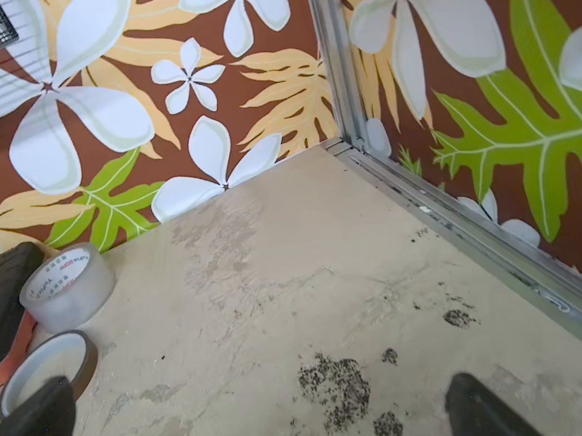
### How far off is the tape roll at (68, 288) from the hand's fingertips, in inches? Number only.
15.4

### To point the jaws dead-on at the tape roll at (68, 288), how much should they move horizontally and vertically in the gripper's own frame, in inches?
left 8.2, then down 7.8

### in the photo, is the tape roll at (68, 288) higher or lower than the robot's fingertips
higher

